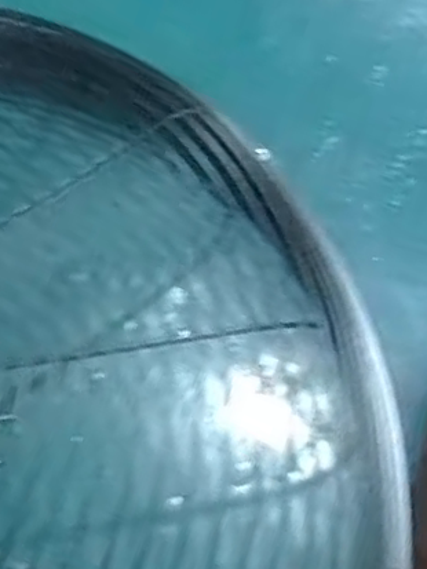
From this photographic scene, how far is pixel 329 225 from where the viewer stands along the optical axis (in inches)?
14.93

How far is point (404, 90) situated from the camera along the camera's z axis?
414 millimetres

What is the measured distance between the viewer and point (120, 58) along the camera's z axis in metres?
0.37

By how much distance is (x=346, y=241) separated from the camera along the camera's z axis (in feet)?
1.23

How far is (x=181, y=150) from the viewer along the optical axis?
367 millimetres

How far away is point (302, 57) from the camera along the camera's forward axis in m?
0.43

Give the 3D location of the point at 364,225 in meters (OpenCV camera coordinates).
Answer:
(0.067, -0.027, 0.380)

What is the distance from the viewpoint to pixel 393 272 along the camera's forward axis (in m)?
0.37

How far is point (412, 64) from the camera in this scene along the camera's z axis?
1.401ft

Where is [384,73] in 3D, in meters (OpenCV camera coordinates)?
(0.087, -0.107, 0.423)

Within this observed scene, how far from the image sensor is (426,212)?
37.8 cm

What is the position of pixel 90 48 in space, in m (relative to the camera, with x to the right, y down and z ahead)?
(-0.056, -0.107, 0.370)

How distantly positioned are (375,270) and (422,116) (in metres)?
0.09
